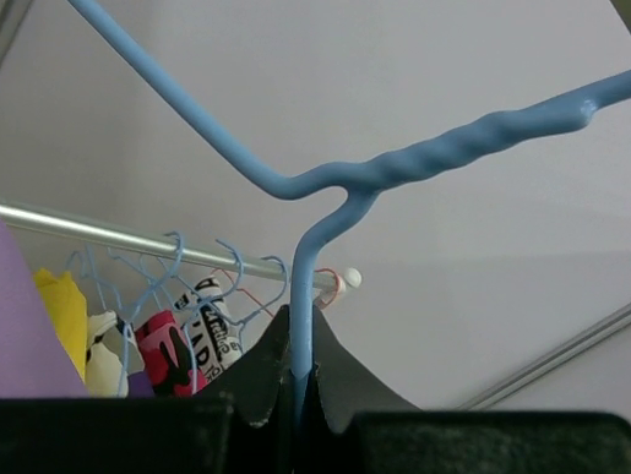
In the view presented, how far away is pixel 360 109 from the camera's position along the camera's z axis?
27.94 inches

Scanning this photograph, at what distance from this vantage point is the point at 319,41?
0.647 metres

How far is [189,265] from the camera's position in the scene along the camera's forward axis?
848 mm

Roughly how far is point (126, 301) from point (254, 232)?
29.0 cm

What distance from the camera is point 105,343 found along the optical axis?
1.898ft

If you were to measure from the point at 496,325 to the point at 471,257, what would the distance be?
21.9 cm

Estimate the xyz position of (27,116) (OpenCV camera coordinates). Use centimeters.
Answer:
(-41.3, -17.2, 67.0)

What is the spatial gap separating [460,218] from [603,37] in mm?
335

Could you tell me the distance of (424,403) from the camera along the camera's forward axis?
3.929 feet

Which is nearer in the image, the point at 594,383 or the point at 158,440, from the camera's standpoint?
the point at 158,440

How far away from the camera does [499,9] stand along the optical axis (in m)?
0.646

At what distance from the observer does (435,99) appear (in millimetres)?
711

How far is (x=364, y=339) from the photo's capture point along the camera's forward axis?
1.029m

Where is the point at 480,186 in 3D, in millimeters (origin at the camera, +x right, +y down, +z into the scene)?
(281, -85, 826)

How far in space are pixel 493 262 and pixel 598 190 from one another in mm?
217

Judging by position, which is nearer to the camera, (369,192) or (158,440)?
(158,440)

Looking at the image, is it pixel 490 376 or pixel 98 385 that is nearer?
pixel 98 385

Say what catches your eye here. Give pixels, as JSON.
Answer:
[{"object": "blue hanger", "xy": [413, 168]}]
